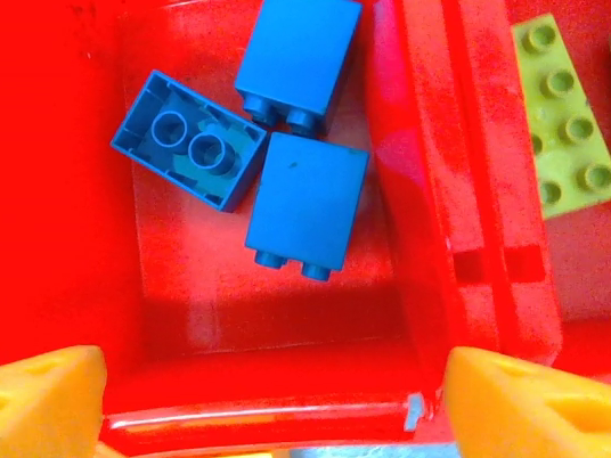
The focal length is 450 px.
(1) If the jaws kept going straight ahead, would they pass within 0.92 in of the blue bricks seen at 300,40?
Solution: nope
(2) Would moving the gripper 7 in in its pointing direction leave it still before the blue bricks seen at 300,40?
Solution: nope
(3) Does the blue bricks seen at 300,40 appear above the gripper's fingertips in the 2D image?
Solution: yep
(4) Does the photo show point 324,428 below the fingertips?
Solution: yep
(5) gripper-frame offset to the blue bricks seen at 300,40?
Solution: right: 0.3 in, up: 2.2 in, forward: 3.3 in
